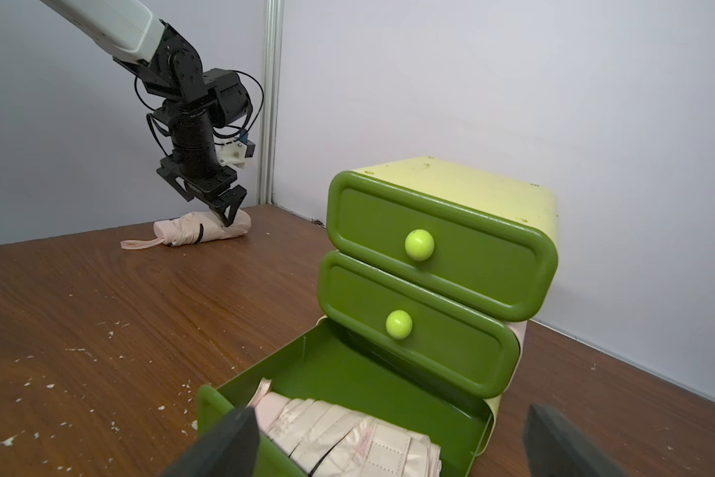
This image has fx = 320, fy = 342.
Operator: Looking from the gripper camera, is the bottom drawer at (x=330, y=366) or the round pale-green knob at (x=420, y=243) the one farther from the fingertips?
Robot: the bottom drawer
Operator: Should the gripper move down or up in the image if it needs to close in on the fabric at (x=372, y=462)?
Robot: down
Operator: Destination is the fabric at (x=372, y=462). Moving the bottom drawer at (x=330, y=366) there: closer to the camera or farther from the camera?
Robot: closer
